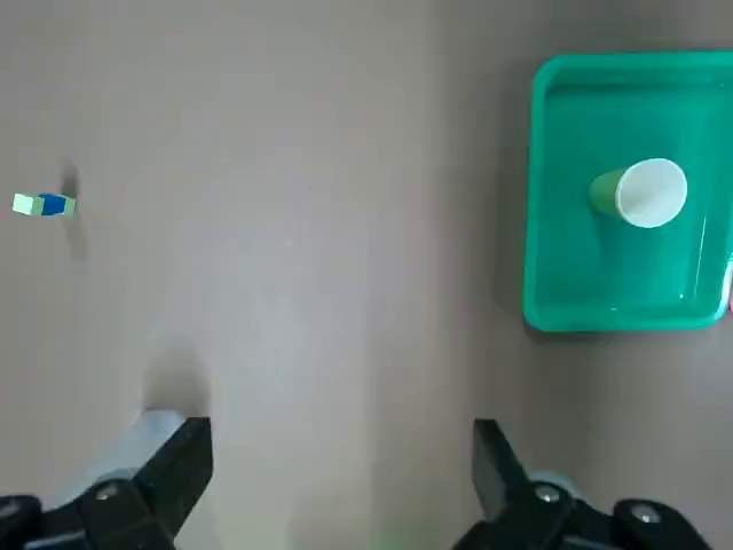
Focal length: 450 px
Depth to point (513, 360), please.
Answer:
24.2 inches
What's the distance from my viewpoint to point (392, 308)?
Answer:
23.8 inches
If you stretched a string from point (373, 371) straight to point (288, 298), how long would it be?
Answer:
6.2 inches
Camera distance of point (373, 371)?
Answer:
24.5 inches
